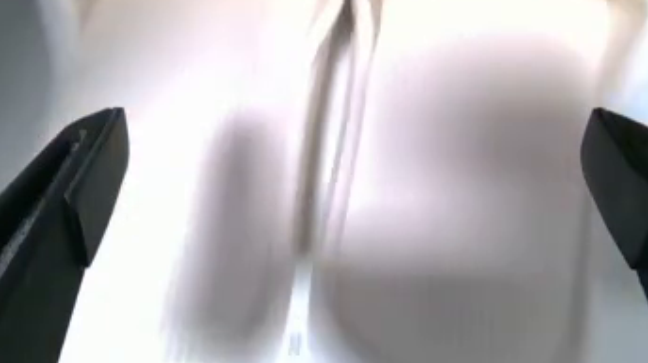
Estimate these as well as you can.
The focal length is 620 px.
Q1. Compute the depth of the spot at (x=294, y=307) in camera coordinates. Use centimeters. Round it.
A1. 16 cm

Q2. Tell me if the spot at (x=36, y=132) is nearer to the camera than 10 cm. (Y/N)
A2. N

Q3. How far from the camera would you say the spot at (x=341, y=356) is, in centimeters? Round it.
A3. 16 cm

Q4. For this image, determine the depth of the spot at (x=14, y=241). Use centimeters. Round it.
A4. 9 cm

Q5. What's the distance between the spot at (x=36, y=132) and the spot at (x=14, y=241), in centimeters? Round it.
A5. 10 cm

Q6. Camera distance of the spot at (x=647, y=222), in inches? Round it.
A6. 4 in

